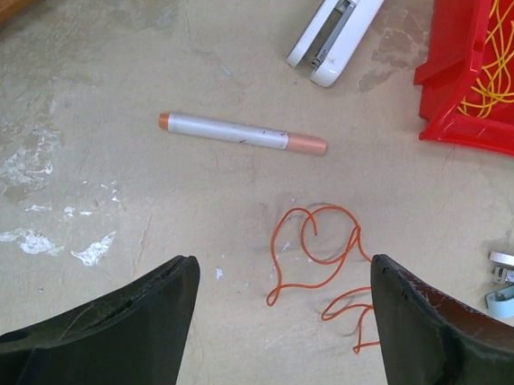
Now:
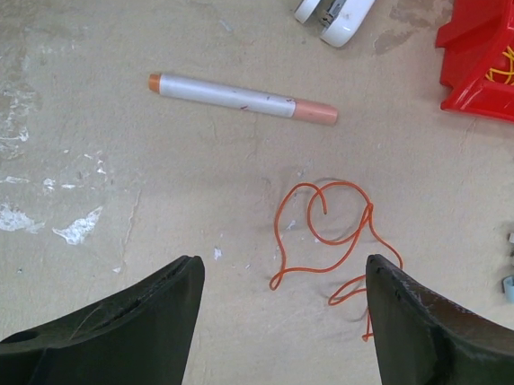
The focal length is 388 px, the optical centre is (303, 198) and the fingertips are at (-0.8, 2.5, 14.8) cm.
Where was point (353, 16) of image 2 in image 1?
[337, 60]
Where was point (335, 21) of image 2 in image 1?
[322, 65]
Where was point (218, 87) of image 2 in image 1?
[220, 124]
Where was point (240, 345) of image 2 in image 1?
[240, 359]
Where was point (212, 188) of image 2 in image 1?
[214, 214]
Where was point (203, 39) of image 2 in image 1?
[206, 82]
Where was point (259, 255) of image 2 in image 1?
[257, 274]
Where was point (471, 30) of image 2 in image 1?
[445, 68]
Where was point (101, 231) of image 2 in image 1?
[114, 254]
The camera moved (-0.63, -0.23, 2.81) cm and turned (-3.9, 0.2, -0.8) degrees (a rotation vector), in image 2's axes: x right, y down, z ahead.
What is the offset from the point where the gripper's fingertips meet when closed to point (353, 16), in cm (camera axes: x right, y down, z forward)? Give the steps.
Match in image 1: (337, 60)
Lens distortion: small
Corrected for the turn = (337, 60) rotated by (3.9, -0.2, 0.8) degrees = (339, 30)
Disparity in x = 339 − 353 = -14 px
Pixels from centre = 339 − 303 = 36 px
Depth = (focal length × move right − pixels from centre × move ahead) / disparity = (388 × (-0.63) − 36 × 2.81) / (-14) = (-244.44 − 101.16) / (-14) = -345.6 / (-14) = 24.7 cm
Right of the camera = (x − centre x) × depth / focal length = (353 − 303) × 24.7 / 388 = 3.2 cm
Down from the camera = (y − centre y) × depth / focal length = (16 − 198) × 24.7 / 388 = -11.6 cm
Offset = (right, down, depth) − fingertips = (3.2, -11.6, 24.7) − (-0.8, 2.5, 14.8) = (4.0, -14.1, 9.9) cm
Is that point where the fingertips would close? no
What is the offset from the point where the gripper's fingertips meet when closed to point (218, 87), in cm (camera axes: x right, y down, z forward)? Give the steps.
Match in image 1: (220, 124)
Lens distortion: small
Corrected for the turn = (220, 124) rotated by (3.9, -0.2, 0.8) degrees = (219, 95)
Disparity in y = 95 − 87 = 8 px, too small to triangulate
Depth by eye ≈ 24.6 cm
Right of the camera = (x − centre x) × depth / focal length = (218 − 303) × 24.6 / 388 = -5.4 cm
Down from the camera = (y − centre y) × depth / focal length = (87 − 198) × 24.6 / 388 = -7.0 cm
Offset = (right, down, depth) − fingertips = (-5.4, -7.0, 24.6) − (-0.8, 2.5, 14.8) = (-4.6, -9.5, 9.8) cm
Is that point where the fingertips would close? no
